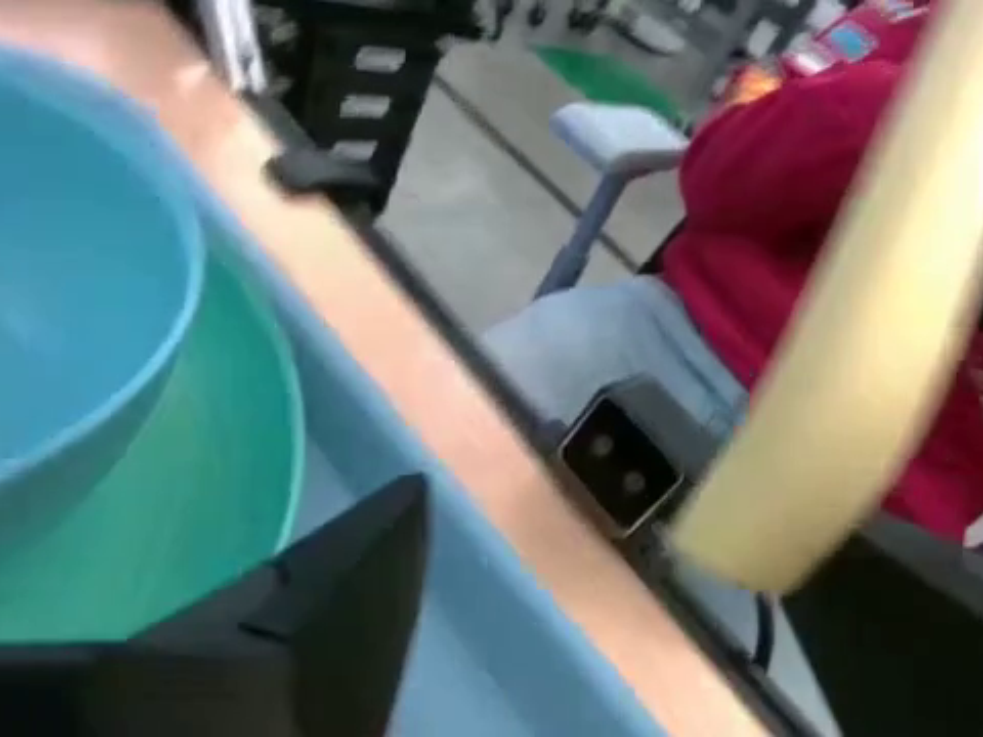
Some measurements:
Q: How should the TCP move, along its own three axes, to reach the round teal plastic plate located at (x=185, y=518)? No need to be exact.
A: It's 10 centimeters to the left, 4 centimeters down and 6 centimeters forward.
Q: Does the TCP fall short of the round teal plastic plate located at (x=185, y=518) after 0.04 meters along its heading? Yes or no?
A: yes
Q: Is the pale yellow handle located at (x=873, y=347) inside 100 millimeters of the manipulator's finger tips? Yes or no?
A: yes
